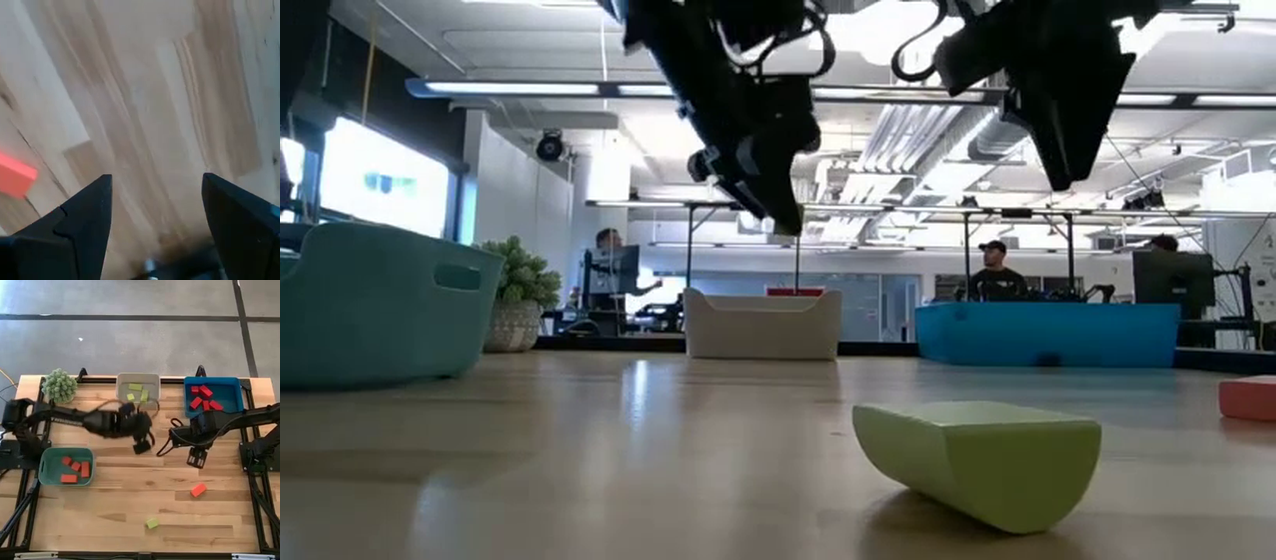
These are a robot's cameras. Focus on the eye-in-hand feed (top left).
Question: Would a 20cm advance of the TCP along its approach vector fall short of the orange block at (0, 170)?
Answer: No.

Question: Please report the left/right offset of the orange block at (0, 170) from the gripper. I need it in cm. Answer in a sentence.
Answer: Centering the tool tip on the orange block at (0, 170) calls for a sideways translation of 13.7cm left.

